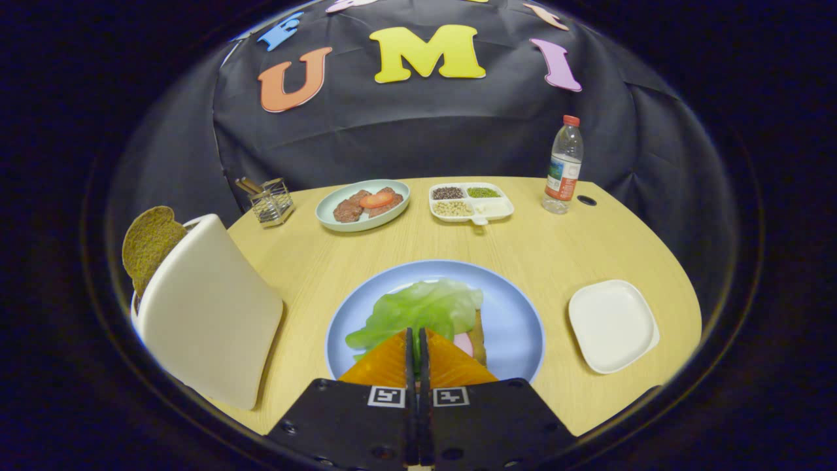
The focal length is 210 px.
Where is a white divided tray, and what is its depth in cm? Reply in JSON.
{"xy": [471, 201], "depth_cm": 40.6}
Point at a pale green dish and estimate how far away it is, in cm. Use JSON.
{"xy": [363, 204], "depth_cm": 41.7}
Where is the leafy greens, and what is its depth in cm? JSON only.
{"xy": [422, 311], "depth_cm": 18.1}
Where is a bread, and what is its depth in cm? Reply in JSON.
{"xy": [479, 337], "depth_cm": 16.7}
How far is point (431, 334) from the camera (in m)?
0.131
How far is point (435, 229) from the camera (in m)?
0.367
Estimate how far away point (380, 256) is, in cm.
31.2
